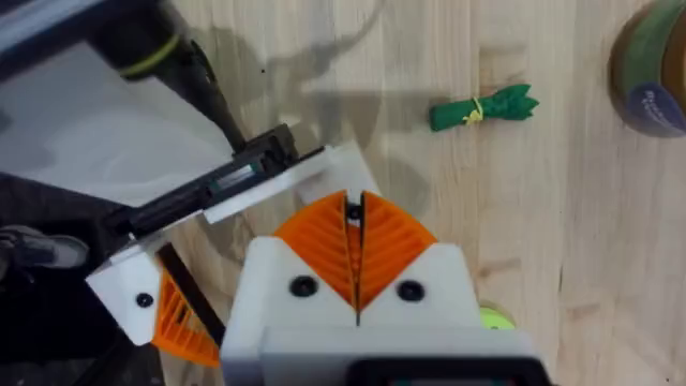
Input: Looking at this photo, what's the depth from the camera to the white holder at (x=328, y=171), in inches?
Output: 8.0 inches
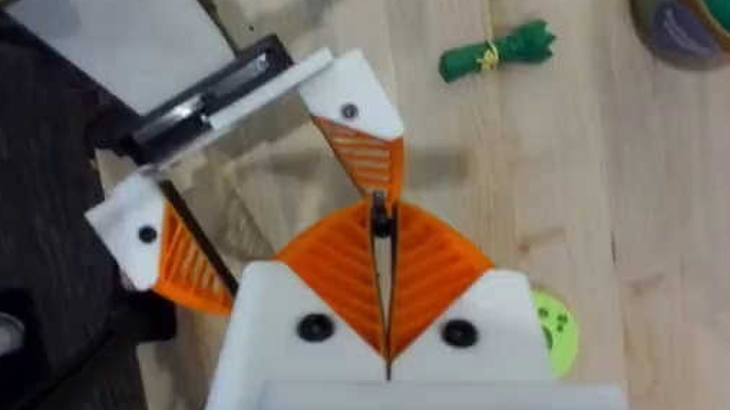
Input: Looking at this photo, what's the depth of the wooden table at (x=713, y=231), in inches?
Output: 19.5 inches
